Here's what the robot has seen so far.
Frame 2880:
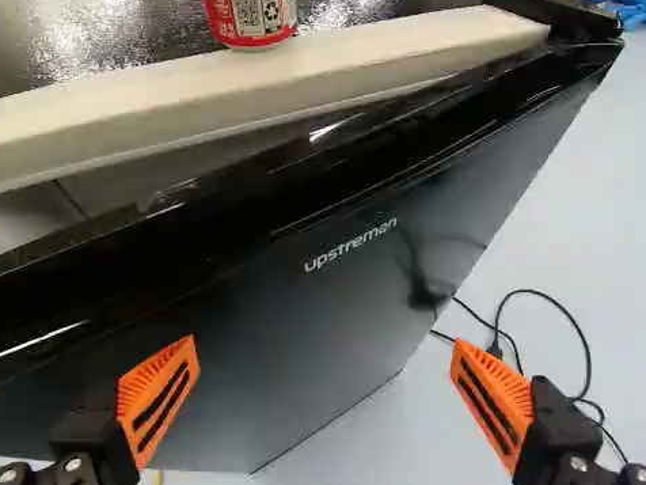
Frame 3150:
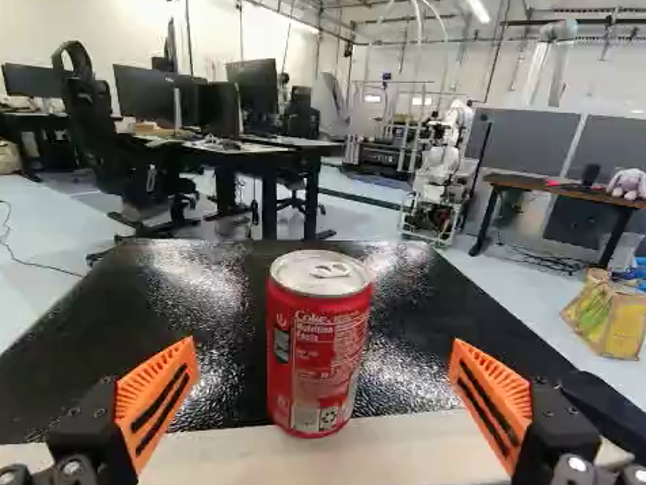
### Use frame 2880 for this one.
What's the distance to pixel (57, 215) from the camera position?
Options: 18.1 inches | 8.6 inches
8.6 inches

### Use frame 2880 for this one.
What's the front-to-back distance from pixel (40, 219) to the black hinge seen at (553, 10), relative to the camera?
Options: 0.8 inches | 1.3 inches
1.3 inches

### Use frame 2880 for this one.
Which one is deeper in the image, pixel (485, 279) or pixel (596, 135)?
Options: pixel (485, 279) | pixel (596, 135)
pixel (596, 135)

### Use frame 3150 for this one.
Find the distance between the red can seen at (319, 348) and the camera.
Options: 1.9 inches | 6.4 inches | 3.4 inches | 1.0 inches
6.4 inches

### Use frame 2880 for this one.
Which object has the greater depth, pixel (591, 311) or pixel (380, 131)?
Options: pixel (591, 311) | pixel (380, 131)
pixel (591, 311)

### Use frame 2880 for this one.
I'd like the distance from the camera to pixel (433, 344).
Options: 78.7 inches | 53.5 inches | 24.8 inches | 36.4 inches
36.4 inches

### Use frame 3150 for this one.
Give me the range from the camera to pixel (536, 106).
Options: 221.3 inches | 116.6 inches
116.6 inches

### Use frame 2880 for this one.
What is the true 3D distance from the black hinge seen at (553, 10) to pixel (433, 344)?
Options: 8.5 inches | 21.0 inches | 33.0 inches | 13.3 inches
33.0 inches

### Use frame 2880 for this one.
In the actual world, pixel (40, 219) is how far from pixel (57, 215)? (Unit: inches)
0.4 inches

